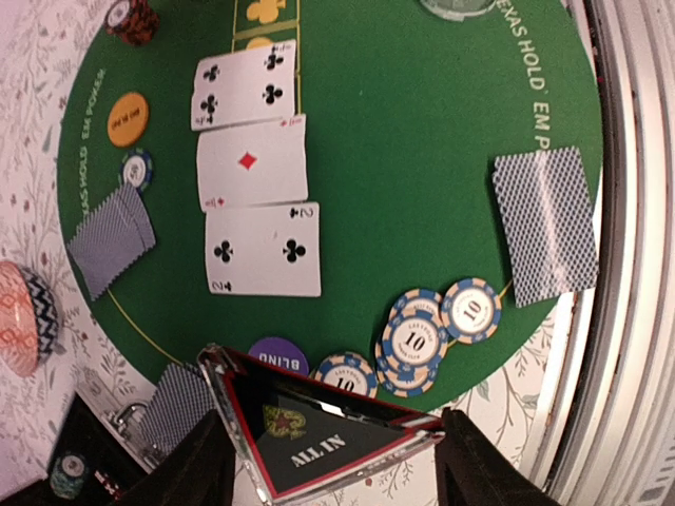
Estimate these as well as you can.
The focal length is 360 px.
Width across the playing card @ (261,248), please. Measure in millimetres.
59
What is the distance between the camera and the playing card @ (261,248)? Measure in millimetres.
239
